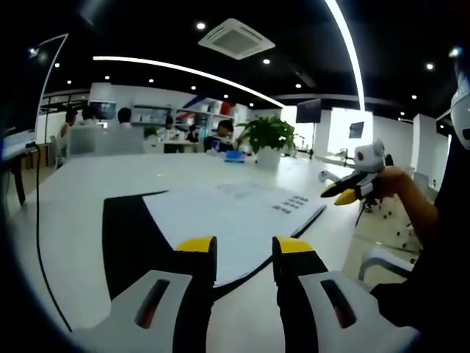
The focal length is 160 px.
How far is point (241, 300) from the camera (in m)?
0.119
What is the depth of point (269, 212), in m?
0.316
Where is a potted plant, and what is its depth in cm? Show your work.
Position in the image: (268, 134)
Endpoints: (252, 149), (288, 124)
Span in the image = √((288 − 252)² + (149 − 124)²) = 44 px
Real span ≈ 24.9 cm
Depth = focal length × real span / span in the image = 160 × 24.9 / 44 = 90.5 cm
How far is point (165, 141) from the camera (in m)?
2.941
